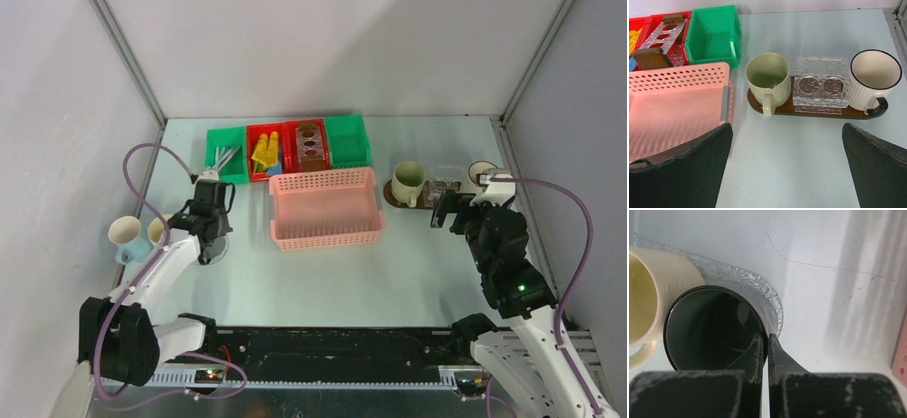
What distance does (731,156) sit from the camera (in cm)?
40.7

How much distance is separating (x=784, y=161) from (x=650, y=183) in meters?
0.339

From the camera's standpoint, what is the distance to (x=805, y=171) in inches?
14.44

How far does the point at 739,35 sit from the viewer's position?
22.53 inches

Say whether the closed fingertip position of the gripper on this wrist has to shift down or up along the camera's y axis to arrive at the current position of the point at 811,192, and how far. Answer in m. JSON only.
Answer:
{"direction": "down", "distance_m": 0.152}

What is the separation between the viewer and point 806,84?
1.107 feet

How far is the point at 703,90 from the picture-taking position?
0.499m

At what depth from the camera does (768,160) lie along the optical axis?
1.276ft

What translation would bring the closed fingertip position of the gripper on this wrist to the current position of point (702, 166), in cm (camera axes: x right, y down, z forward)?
(-4.9, 1.5, -4.7)

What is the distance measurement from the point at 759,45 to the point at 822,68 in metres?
0.258

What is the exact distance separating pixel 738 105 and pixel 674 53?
212 mm

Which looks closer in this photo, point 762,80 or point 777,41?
point 762,80

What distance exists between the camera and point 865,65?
0.348 meters

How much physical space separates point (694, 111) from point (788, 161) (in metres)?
0.259

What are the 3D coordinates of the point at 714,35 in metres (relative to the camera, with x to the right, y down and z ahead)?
(-0.164, -0.212, 0.594)

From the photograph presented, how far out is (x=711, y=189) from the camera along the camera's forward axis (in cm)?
11.3

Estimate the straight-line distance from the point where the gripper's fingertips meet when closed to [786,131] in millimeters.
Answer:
268

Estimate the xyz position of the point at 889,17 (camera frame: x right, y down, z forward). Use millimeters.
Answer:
(385, -276, 553)

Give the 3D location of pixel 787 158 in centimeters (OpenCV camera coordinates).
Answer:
(4.1, 11.3, 38.5)

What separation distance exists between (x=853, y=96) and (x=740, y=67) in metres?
0.309

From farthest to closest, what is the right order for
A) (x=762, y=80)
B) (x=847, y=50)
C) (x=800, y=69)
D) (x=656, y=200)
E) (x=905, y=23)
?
(x=905, y=23) > (x=847, y=50) > (x=762, y=80) > (x=800, y=69) > (x=656, y=200)

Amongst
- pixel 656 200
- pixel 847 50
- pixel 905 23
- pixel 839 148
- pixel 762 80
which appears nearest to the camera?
pixel 656 200

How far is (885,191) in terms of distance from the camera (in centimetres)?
7.9

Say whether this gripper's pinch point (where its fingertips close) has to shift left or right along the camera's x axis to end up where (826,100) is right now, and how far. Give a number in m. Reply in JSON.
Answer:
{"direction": "right", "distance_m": 0.090}

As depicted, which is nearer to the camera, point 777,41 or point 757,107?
point 757,107

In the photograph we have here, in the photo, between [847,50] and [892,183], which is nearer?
[892,183]

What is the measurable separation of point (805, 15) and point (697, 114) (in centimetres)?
43.4
